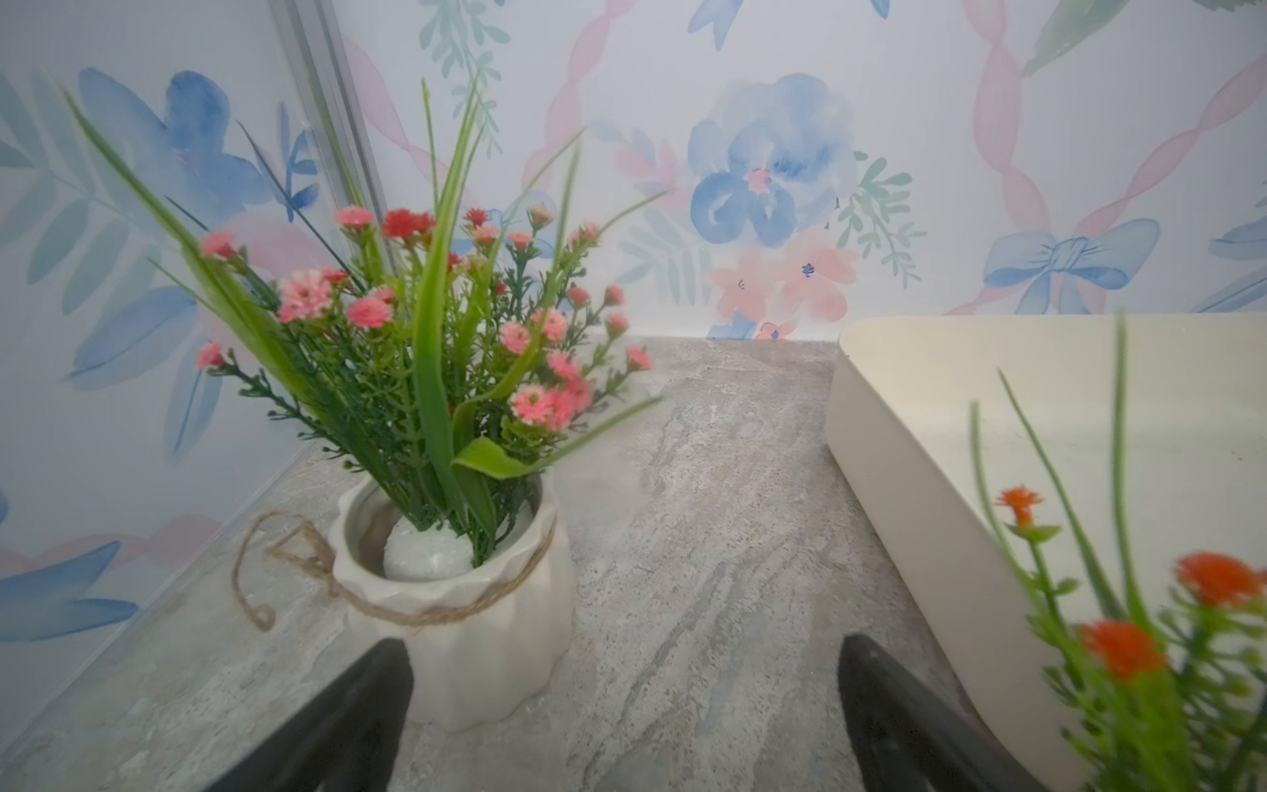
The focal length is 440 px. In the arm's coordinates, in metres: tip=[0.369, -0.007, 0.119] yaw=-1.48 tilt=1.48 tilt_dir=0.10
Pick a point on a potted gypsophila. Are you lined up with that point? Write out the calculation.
Potted gypsophila: at (433, 358)
Going straight down, the gripper lands: below the picture
Offset right in the picture ≈ -0.052 m
Offset up in the picture ≈ 0.056 m
Picture right, in the arm's axes = (cos(yaw), sin(yaw)) = (cos(-1.48), sin(-1.48)) = (0.091, -0.996)
Picture up, in the arm's axes = (-sin(yaw), cos(yaw)) = (0.996, 0.091)
Move = offset right * picture right + offset up * picture up = -0.052 * (0.091, -0.996) + 0.056 * (0.996, 0.091) = (0.051, 0.057) m
New position = tip + move = (0.369, -0.007) + (0.051, 0.057) = (0.420, 0.050) m
Distance to move = sqrt(0.051^2 + 0.057^2) = 0.076 m
Lined up (within 0.02 m)? 0.076 >= 0.02, so no
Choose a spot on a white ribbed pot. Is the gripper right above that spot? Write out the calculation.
White ribbed pot: at (482, 661)
Going straight down, the gripper lands: below the picture
Offset right in the picture ≈ -0.054 m
Offset up in the picture ≈ 0.036 m
Picture right, in the arm's axes = (cos(yaw), sin(yaw)) = (cos(-1.48), sin(-1.48)) = (0.091, -0.996)
Picture up, in the arm's axes = (-sin(yaw), cos(yaw)) = (0.996, 0.091)
Move = offset right * picture right + offset up * picture up = -0.054 * (0.091, -0.996) + 0.036 * (0.996, 0.091) = (0.031, 0.057) m
New position = tip + move = (0.369, -0.007) + (0.031, 0.057) = (0.400, 0.050) m
Distance to move = sqrt(0.031^2 + 0.057^2) = 0.065 m
Lined up (within 0.02 m)? 0.065 >= 0.02, so no
